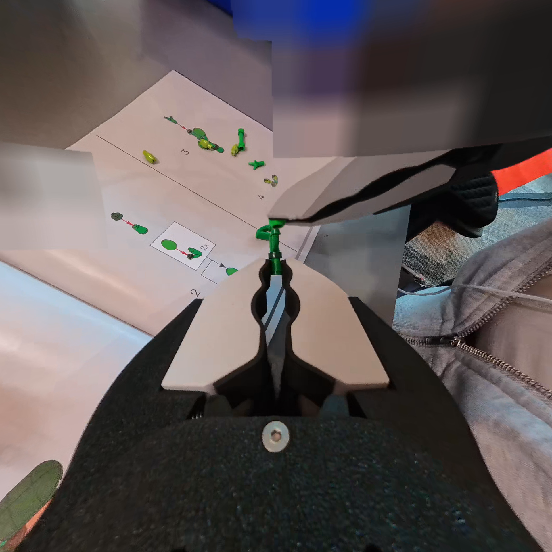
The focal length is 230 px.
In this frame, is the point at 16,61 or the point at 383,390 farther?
the point at 16,61

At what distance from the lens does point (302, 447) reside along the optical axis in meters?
0.048

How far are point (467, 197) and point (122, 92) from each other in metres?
0.420

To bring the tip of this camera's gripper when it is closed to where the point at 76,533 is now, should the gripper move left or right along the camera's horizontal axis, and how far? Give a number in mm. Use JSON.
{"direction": "left", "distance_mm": 33}

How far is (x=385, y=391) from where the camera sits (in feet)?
0.204

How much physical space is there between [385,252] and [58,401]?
235mm

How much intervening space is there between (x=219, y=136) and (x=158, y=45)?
0.106 metres

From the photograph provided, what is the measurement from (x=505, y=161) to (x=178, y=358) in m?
0.165

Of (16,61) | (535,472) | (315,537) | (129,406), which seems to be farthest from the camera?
(16,61)

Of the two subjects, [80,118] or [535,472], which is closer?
[535,472]

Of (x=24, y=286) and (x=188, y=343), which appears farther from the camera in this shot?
(x=24, y=286)

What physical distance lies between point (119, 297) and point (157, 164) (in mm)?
100

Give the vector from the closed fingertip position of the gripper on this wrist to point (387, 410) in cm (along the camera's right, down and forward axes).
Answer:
(2.8, 4.2, -8.7)

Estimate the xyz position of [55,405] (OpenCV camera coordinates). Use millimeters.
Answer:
(-106, 62, 111)

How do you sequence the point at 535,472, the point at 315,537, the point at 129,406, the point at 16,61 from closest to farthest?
the point at 315,537 → the point at 129,406 → the point at 535,472 → the point at 16,61

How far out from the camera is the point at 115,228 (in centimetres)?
14.6

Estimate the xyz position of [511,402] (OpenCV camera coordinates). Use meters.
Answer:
(0.134, 0.072, 0.132)

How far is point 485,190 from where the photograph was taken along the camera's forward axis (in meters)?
0.354

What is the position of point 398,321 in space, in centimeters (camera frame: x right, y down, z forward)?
(12.2, 4.5, 22.9)

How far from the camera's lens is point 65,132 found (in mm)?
157

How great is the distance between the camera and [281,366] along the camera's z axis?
0.486 feet

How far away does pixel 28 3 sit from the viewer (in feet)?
0.594

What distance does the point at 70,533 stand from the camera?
0.038 meters

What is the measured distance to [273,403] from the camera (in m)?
0.140

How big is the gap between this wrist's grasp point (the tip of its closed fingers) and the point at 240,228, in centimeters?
4.6

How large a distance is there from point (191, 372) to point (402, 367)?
62 mm

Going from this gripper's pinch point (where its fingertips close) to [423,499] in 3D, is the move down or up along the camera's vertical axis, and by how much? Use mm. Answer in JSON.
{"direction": "down", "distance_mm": 48}
